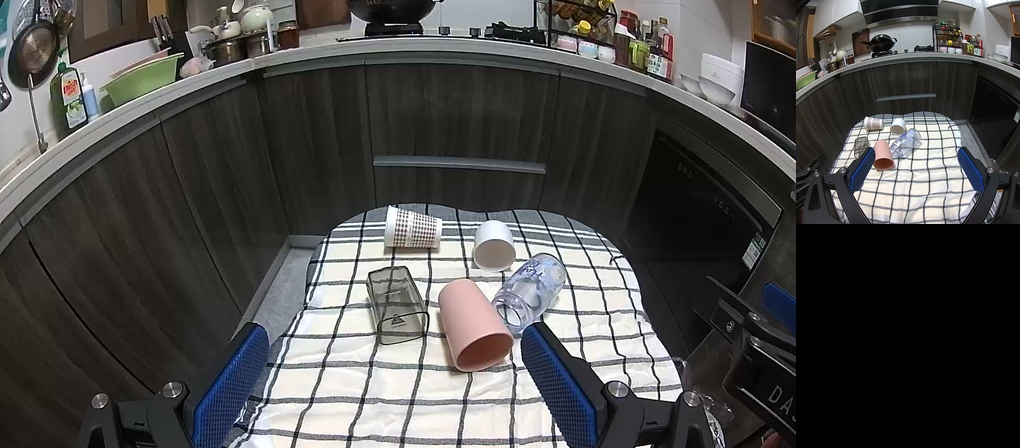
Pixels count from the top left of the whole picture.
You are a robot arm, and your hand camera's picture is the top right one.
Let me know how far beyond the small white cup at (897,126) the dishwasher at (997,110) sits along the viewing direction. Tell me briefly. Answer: It's 100 millimeters deeper.
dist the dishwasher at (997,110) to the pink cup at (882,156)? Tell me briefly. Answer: Roughly 790 millimeters in a straight line.
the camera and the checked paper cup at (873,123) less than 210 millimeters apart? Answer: No
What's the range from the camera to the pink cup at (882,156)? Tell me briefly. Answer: That's 323 millimeters.
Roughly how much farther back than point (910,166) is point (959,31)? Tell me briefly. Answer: Roughly 517 millimeters farther from the camera.
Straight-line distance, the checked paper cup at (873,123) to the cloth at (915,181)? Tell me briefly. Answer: I'd say 342 millimeters.
